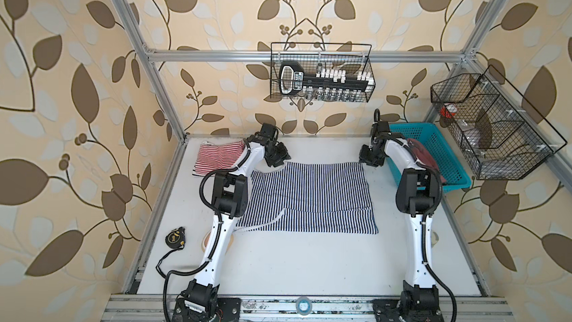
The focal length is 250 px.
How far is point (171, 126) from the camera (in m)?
1.19
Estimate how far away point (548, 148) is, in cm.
62.0
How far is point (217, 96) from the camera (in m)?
1.09
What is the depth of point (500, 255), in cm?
80.8
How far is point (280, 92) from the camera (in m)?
0.89
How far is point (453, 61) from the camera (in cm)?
93.7
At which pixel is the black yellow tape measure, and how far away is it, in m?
(176, 239), 0.873 m
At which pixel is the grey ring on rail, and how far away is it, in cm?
(303, 304), 76.7 cm
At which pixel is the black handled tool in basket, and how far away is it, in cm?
(293, 80), 85.7 cm
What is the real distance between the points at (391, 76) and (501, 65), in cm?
33.7
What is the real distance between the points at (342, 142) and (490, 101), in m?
0.56
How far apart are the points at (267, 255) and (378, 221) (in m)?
0.43
